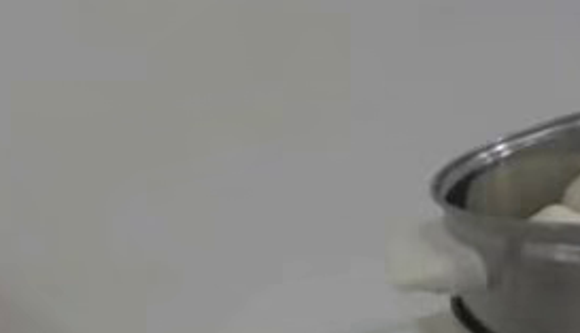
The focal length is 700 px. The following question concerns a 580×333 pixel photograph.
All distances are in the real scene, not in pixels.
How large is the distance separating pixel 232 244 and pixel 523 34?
34.5 centimetres

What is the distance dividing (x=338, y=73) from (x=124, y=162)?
233mm

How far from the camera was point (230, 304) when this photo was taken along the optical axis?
74.1cm

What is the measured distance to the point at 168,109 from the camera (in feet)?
2.326

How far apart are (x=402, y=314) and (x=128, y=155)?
12.96 inches

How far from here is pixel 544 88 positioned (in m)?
0.732

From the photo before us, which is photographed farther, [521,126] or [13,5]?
[521,126]

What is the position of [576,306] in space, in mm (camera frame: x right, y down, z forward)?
(123, 62, 335)

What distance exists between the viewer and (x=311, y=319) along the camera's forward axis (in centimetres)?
75.0

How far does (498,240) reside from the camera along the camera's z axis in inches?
14.18

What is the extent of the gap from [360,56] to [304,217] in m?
0.169

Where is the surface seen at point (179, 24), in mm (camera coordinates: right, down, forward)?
(-112, -142, 698)

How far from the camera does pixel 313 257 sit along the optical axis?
0.741 m

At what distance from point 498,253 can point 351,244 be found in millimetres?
382

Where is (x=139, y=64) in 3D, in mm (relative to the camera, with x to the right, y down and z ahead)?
(-154, -104, 701)

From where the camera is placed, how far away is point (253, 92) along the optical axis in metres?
0.713

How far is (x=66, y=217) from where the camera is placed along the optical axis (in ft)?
2.344

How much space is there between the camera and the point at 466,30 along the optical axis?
71.9cm

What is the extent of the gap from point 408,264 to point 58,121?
1.439 ft
